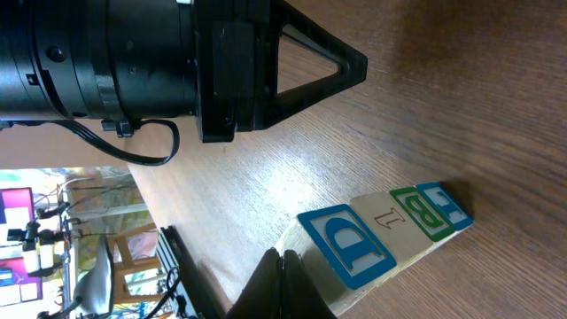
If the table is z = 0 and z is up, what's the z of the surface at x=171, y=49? 0.140 meters.
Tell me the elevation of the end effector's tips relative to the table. 0.125 meters.
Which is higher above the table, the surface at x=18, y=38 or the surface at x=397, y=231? The surface at x=18, y=38.
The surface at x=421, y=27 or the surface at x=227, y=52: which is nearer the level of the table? The surface at x=421, y=27.
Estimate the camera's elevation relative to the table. 0.187 meters.
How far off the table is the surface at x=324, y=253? 0.111 meters.
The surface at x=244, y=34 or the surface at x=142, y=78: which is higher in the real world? The surface at x=142, y=78.
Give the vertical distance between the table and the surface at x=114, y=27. 0.160 meters.
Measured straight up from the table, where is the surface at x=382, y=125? 0.000 meters.
